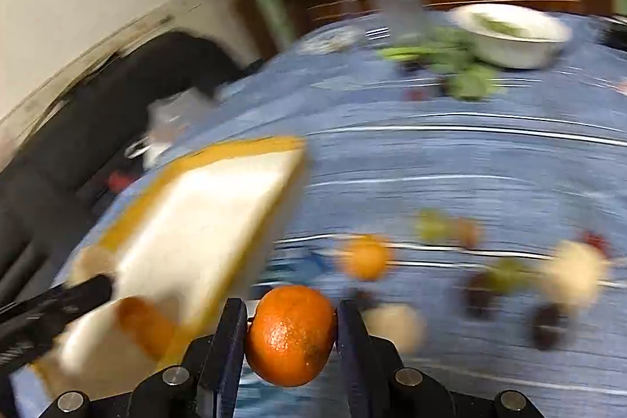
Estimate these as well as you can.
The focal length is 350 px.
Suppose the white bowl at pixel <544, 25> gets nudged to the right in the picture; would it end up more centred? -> No.
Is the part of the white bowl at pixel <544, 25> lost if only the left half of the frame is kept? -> Yes.
